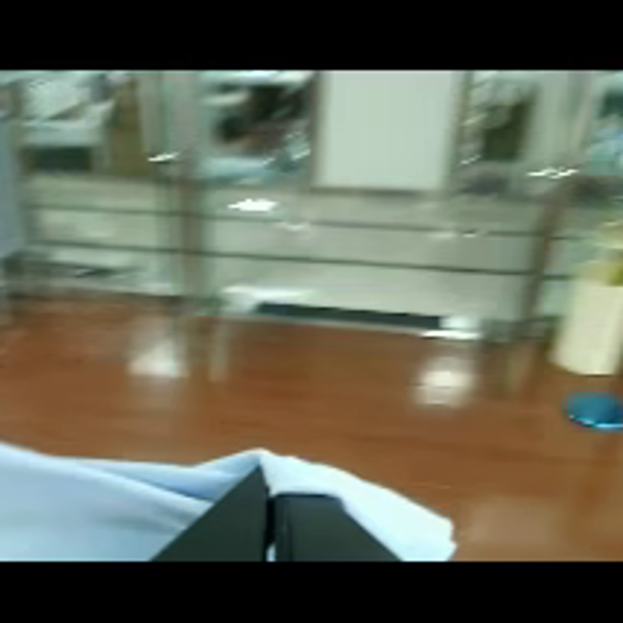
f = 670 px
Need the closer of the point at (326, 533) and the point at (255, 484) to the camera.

The point at (326, 533).

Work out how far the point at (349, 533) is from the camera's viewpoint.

14.2 centimeters.

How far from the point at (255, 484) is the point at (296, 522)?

2.6 centimeters.

